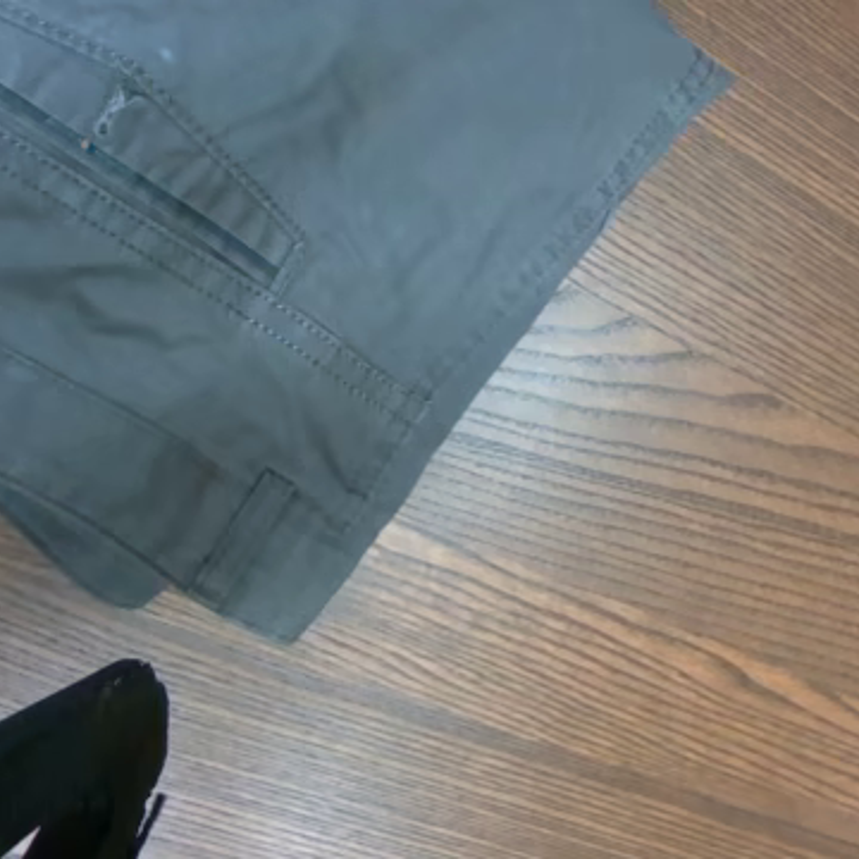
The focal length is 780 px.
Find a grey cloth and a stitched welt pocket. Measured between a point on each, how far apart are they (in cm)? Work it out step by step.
Grey cloth: at (187, 230), depth ≈ 22.9 cm
Stitched welt pocket: at (70, 127), depth ≈ 21.7 cm
Difference in the image plane ≈ 3.8 cm
Depth difference = 22.9 - 21.7 = 1.2 cm
Straight-line distance = √(difference in the image plane² + depth difference²) = √(3.8² + 1.2²) = 4.0 cm
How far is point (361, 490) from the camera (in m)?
0.257
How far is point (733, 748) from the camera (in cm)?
38.7
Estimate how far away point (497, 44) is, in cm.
23.6
